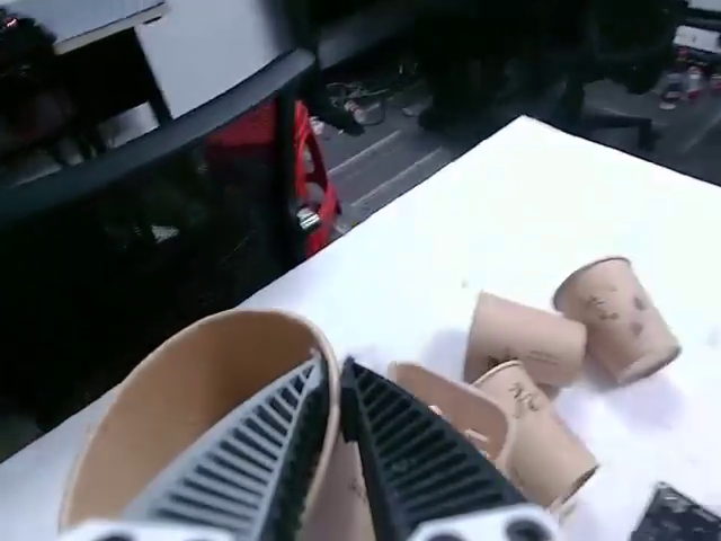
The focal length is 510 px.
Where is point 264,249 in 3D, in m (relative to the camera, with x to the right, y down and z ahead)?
(-0.142, -0.032, 0.743)

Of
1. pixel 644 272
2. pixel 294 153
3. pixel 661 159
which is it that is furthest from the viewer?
pixel 661 159

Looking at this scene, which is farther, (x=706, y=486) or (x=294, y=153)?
(x=294, y=153)

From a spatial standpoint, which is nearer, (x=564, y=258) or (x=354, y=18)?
(x=564, y=258)

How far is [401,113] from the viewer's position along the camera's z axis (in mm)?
2191

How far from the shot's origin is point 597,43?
4.668ft

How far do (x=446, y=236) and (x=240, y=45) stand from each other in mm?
1566

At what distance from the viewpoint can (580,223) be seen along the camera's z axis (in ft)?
1.812

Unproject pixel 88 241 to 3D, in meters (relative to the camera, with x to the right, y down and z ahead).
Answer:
(-0.279, -0.031, 0.522)

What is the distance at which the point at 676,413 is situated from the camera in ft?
1.297

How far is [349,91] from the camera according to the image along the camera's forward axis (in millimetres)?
2394

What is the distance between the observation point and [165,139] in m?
0.436

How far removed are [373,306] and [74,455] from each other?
0.299m

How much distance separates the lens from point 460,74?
1939mm

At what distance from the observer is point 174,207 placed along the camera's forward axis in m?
0.568

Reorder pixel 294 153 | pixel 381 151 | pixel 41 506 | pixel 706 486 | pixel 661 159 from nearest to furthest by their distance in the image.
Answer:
pixel 706 486 < pixel 41 506 < pixel 294 153 < pixel 661 159 < pixel 381 151

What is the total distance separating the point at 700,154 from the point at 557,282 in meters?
1.575

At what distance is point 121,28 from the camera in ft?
4.671

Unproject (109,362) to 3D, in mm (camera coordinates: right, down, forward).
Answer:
(-327, 118, 664)

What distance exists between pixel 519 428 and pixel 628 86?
1500mm

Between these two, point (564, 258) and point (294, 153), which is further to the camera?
point (294, 153)

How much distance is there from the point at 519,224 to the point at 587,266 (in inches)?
5.95

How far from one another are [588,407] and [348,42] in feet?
7.032
